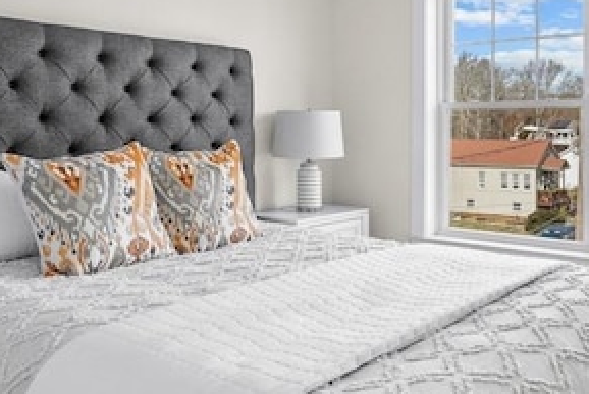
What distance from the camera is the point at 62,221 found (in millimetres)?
2076

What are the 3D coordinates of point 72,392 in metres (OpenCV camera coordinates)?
(-0.39, 0.35, 1.30)

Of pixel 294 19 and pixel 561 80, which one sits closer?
pixel 561 80

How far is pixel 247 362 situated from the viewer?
1204 mm

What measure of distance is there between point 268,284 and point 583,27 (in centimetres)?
226

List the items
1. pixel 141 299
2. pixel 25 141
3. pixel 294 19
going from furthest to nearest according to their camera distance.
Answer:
1. pixel 294 19
2. pixel 25 141
3. pixel 141 299

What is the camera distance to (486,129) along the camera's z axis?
358cm

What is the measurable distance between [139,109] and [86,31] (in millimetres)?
376

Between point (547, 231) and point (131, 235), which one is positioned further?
point (547, 231)

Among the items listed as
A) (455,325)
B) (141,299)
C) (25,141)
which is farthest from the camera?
(25,141)

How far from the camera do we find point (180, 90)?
3.09 meters

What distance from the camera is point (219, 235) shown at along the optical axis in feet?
8.17

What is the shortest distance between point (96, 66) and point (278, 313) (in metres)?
1.66

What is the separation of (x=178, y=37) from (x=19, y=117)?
0.93 metres

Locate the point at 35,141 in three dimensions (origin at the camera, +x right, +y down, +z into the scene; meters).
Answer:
(-0.94, -0.21, 2.60)

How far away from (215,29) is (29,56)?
1.05 metres

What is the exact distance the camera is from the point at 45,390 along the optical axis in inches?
52.7

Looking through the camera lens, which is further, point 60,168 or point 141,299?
point 60,168

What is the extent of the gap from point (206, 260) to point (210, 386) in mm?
1101

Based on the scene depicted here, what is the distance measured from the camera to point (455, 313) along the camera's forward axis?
146cm

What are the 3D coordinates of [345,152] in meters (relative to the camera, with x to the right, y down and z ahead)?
(0.31, -0.27, 4.05)

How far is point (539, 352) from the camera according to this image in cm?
129

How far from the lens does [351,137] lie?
13.2 feet
